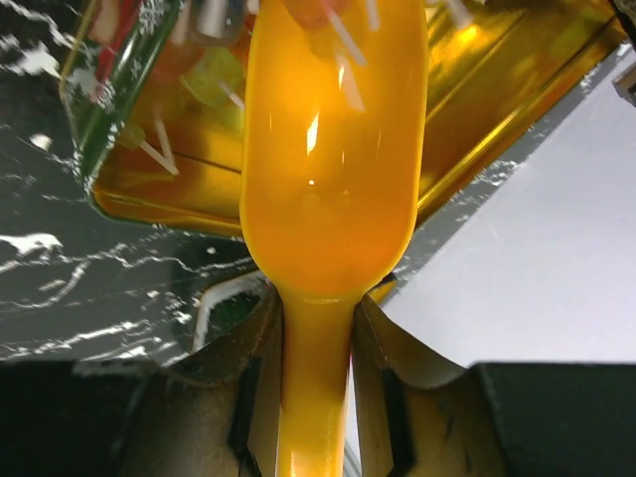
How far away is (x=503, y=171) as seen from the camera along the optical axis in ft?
1.554

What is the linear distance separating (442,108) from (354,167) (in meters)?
0.116

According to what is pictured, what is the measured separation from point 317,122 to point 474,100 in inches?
4.80

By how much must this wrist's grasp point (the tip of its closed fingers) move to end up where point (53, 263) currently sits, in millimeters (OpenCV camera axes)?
(-131, -9, 41)

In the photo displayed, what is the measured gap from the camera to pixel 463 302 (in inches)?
23.02

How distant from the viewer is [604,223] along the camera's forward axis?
0.441m

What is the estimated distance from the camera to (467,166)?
20.3 cm

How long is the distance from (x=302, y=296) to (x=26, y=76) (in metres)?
0.113

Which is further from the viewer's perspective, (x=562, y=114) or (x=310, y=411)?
(x=562, y=114)

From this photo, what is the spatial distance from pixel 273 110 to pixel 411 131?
0.139ft

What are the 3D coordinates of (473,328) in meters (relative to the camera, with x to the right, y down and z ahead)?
(0.227, 0.128, 0.580)

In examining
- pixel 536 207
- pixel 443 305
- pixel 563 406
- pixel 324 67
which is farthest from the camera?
pixel 443 305

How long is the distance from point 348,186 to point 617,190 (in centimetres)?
44.9

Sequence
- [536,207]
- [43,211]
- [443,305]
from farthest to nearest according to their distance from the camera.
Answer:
[443,305]
[536,207]
[43,211]

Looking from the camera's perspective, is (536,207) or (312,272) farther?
(536,207)

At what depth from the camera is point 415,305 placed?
650 mm

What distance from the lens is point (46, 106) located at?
0.133 metres

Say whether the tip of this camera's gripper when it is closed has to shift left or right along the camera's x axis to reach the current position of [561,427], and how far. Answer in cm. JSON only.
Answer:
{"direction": "right", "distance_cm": 2.6}

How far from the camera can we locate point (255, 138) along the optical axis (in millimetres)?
118

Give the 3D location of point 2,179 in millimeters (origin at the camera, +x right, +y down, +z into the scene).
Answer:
(-120, -24, 144)

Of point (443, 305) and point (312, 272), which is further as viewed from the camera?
point (443, 305)

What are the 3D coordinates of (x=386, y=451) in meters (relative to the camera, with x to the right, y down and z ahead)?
(0.013, 0.043, 0.079)

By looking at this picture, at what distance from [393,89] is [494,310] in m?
0.511

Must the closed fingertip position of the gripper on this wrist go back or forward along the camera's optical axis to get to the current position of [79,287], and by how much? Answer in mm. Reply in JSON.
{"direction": "forward", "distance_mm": 64}

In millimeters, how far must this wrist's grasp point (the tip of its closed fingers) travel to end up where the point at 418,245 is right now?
391

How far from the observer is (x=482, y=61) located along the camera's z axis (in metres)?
0.193

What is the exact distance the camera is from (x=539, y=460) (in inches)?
1.70
